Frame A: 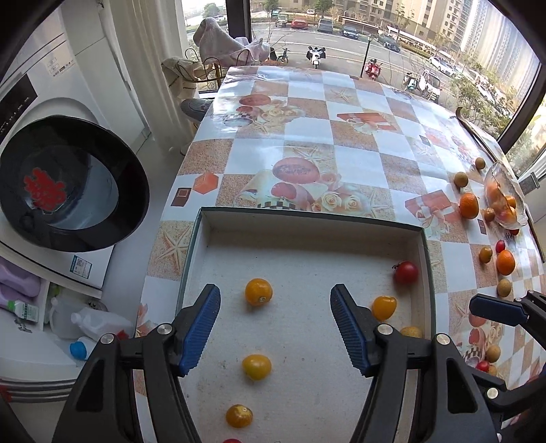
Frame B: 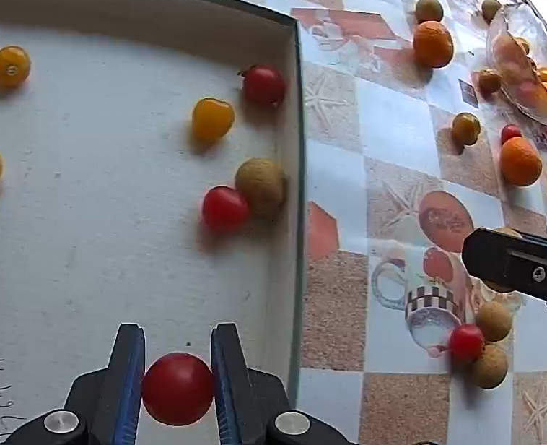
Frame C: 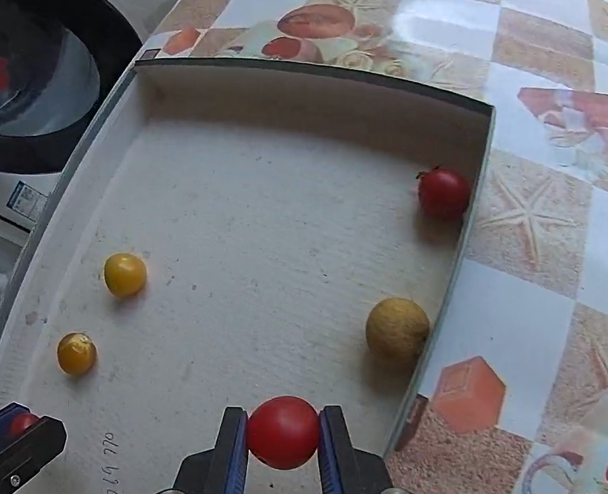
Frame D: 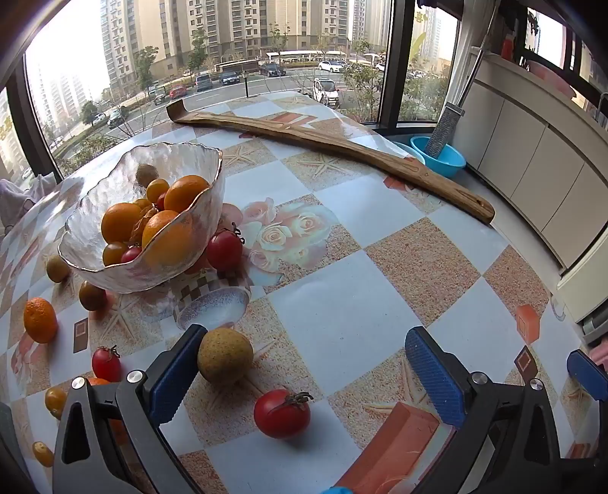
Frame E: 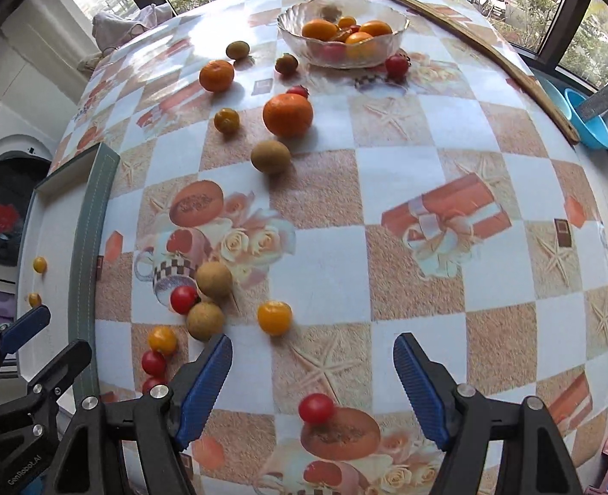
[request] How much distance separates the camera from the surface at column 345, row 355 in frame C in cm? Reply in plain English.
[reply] The distance between the camera and the surface at column 345, row 355 in frame C comes out to 16.8cm.
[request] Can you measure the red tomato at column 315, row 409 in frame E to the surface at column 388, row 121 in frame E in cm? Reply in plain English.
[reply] The red tomato at column 315, row 409 in frame E and the surface at column 388, row 121 in frame E sit about 21.5cm from each other.
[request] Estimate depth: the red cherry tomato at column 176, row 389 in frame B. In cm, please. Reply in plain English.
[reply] The range from the camera to the red cherry tomato at column 176, row 389 in frame B is 10.8cm.
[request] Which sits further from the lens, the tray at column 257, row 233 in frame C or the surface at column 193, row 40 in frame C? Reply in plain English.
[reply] For the surface at column 193, row 40 in frame C versus the tray at column 257, row 233 in frame C, the deeper object is the surface at column 193, row 40 in frame C.
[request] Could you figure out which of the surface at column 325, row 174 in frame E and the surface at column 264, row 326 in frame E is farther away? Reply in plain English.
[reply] Given the surface at column 325, row 174 in frame E and the surface at column 264, row 326 in frame E, the farther one from the lens is the surface at column 325, row 174 in frame E.
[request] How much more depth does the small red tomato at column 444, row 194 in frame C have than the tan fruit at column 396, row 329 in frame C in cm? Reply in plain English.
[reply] The additional distance from the camera to the small red tomato at column 444, row 194 in frame C, beyond the tan fruit at column 396, row 329 in frame C, is 2.2cm.
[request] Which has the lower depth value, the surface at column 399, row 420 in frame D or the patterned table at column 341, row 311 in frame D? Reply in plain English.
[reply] Comparing how far the surface at column 399, row 420 in frame D and the patterned table at column 341, row 311 in frame D are from the camera, the nearer is the surface at column 399, row 420 in frame D.
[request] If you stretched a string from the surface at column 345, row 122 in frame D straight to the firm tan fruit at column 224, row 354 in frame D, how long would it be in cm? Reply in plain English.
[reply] The straight-line distance between the surface at column 345, row 122 in frame D and the firm tan fruit at column 224, row 354 in frame D is 28.9cm.
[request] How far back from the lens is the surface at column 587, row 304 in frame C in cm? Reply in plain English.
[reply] The surface at column 587, row 304 in frame C is at a depth of 15.4cm.
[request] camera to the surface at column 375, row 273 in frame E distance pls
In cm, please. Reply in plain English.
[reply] The depth of the surface at column 375, row 273 in frame E is 16.4cm.
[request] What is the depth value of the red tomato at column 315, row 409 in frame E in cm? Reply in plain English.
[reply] From the lens, the red tomato at column 315, row 409 in frame E is about 13.3cm away.
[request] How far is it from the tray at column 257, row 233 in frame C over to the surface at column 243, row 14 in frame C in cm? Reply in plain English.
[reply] As the crow flies, the tray at column 257, row 233 in frame C to the surface at column 243, row 14 in frame C is 18.9cm.
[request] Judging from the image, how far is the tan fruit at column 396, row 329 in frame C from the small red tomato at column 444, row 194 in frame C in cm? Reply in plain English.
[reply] The estimated distance from the small red tomato at column 444, row 194 in frame C to the tan fruit at column 396, row 329 in frame C is 6.2cm.
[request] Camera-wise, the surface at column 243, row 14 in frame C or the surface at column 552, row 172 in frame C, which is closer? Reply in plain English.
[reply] Depth-wise, of the surface at column 243, row 14 in frame C and the surface at column 552, row 172 in frame C, the nearer is the surface at column 552, row 172 in frame C.
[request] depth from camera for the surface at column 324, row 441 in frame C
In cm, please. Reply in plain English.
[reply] From the lens, the surface at column 324, row 441 in frame C is about 9.7cm away.
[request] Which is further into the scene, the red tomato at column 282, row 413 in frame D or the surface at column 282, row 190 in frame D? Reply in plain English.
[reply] Of the two, the red tomato at column 282, row 413 in frame D and the surface at column 282, row 190 in frame D, the farther is the surface at column 282, row 190 in frame D.
